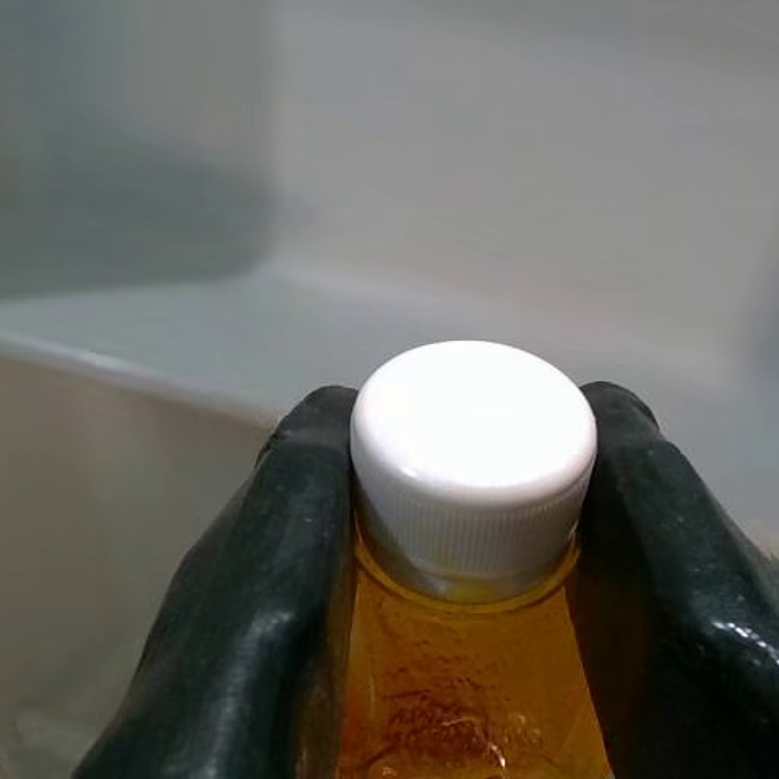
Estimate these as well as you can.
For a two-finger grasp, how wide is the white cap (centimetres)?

2.5

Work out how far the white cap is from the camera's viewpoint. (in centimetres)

7.1

